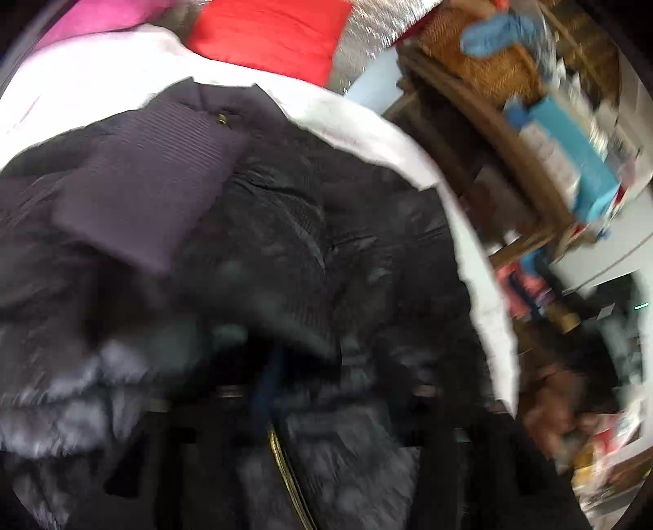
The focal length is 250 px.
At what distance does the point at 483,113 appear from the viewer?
1.463ft

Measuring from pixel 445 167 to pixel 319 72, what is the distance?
607 mm

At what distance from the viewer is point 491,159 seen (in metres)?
0.64

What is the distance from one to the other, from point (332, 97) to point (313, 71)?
0.10 m

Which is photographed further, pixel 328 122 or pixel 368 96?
pixel 368 96

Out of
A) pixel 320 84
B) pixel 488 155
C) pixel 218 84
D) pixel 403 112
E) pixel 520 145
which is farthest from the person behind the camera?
pixel 403 112

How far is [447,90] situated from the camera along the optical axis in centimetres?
51.5

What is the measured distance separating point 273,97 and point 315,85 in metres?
0.25

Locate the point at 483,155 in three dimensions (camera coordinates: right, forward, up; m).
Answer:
(0.560, 0.678, 0.444)

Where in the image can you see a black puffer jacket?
(347, 244)

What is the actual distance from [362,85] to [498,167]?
58.8 centimetres

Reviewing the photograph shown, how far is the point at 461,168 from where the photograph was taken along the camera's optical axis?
776mm

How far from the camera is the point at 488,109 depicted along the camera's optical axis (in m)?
0.44

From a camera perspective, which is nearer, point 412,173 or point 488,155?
point 412,173

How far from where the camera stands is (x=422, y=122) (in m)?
0.87

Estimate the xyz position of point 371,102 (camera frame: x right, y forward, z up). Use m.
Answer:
(0.191, 0.835, 0.740)

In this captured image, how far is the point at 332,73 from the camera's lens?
0.67 m

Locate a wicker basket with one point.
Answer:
(481,61)

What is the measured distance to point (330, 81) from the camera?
69.3 centimetres
